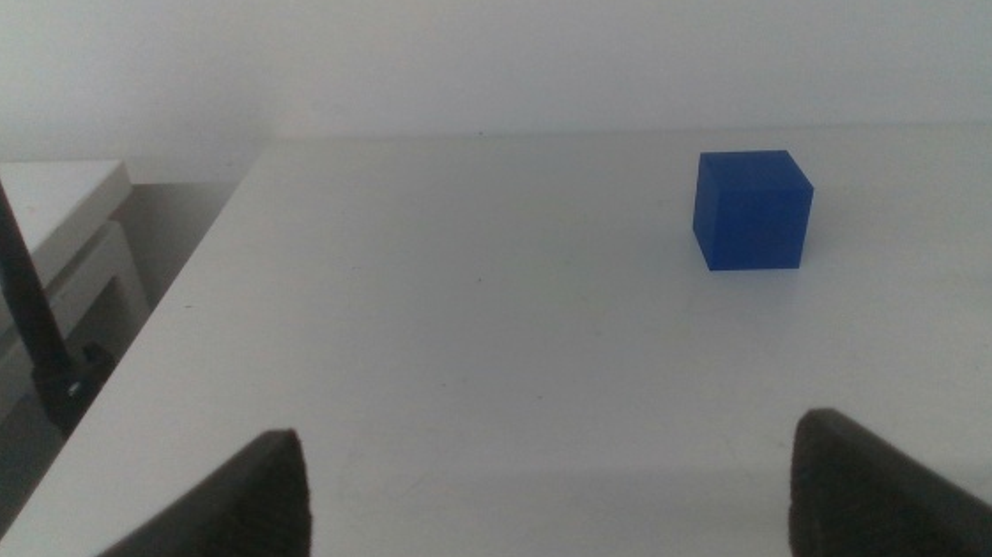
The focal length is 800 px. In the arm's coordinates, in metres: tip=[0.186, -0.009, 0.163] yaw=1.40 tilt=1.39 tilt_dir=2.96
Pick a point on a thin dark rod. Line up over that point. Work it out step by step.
Thin dark rod: pixel (29, 301)
Going straight down, the gripper lands: below the image
Error right in the image: about -0.282 m
Error up in the image: about 0.292 m
Image right, in the arm's axes = (cos(yaw), sin(yaw)) = (cos(1.40), sin(1.40)) = (0.170, 0.985)
Image up, in the arm's axes = (-sin(yaw), cos(yaw)) = (-0.985, 0.170)
Move = error right * image right + error up * image up = -0.282 * (0.170, 0.985) + 0.292 * (-0.985, 0.170) = (-0.336, -0.228) m
Goal = tip + move = (0.186, -0.009) + (-0.336, -0.228) = (-0.150, -0.237) m
Distance to move = sqrt((-0.336)^2 + (-0.228)^2) = 0.406 m
Already lined up (within 0.02 m)? 0.406 >= 0.02, so no
